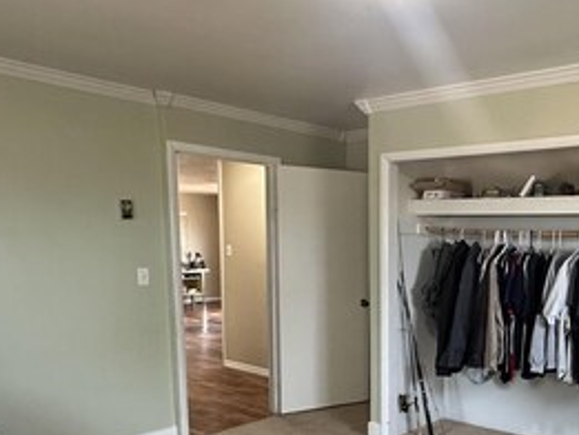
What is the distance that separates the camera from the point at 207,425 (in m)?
4.42

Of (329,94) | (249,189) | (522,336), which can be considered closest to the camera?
(522,336)

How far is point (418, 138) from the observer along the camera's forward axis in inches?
143

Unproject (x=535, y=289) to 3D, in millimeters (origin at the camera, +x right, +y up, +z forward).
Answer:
(1422, -405, 3205)

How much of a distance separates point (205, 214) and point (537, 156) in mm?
8695

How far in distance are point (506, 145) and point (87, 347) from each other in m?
2.67

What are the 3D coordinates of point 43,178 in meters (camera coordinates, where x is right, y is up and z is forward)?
(-1.24, 0.16, 3.69)

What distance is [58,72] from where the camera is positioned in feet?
12.2

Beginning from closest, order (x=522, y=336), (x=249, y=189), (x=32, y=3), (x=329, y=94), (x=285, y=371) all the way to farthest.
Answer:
(x=32, y=3) → (x=522, y=336) → (x=329, y=94) → (x=285, y=371) → (x=249, y=189)

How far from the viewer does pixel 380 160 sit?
382cm

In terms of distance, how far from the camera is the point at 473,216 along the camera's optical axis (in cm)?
386

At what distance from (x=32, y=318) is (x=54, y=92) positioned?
1223 mm

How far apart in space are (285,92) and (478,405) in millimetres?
2453

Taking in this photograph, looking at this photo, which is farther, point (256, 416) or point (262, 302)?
point (262, 302)

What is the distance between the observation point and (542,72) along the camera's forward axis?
295cm

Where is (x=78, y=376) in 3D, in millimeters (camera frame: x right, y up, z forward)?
(-1161, -944, 3722)

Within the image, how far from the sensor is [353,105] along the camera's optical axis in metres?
4.12

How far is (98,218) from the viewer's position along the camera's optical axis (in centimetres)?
386

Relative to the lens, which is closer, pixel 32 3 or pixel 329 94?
pixel 32 3

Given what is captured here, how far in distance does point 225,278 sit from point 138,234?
7.28 ft

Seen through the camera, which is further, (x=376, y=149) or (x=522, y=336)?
(x=376, y=149)

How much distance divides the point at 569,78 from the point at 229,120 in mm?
2319

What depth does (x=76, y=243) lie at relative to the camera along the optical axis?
12.4ft
